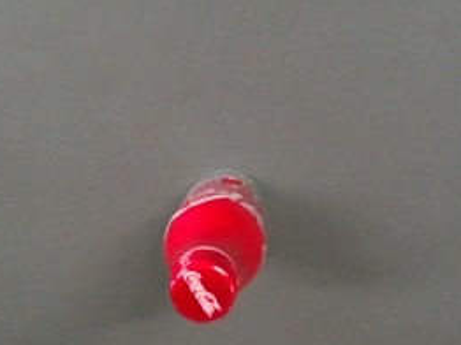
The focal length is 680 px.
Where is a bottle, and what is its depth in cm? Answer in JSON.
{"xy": [217, 231], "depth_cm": 32.2}
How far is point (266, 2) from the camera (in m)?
0.427
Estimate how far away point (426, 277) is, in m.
0.460
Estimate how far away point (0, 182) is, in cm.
45.7
